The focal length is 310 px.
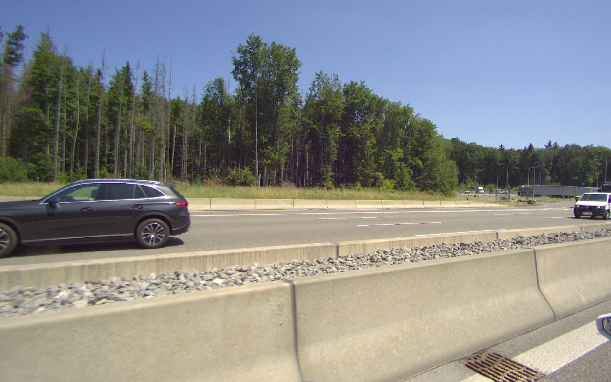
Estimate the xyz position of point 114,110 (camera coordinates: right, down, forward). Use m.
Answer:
(-33.85, -13.91, 54.75)

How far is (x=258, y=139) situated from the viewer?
57.1 metres

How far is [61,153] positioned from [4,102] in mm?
9661

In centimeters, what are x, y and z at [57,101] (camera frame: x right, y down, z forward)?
(-3650, -1279, 4560)

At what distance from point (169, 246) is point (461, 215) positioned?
61.6 ft

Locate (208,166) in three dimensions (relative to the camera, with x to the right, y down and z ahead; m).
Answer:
(-24.81, -6.52, 78.17)

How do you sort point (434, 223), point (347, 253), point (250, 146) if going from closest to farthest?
point (347, 253), point (434, 223), point (250, 146)

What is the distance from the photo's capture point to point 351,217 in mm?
17704

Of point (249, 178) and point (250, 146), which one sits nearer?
point (249, 178)

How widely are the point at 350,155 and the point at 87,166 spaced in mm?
56475

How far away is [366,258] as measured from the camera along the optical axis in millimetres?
3613

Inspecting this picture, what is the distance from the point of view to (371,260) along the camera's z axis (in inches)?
141

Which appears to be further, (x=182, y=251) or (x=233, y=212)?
(x=233, y=212)

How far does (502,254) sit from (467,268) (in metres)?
0.68

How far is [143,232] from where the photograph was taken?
762cm

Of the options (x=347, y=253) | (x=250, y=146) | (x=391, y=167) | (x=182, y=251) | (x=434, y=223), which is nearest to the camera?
(x=347, y=253)

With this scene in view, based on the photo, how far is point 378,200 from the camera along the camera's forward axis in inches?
1282

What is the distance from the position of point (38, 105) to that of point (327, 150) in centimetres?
4699

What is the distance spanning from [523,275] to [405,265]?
2041 mm

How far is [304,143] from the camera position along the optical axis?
3093 inches

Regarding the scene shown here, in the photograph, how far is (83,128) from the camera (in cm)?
5621

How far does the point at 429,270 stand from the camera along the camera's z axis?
303cm

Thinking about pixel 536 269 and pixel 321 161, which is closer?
pixel 536 269
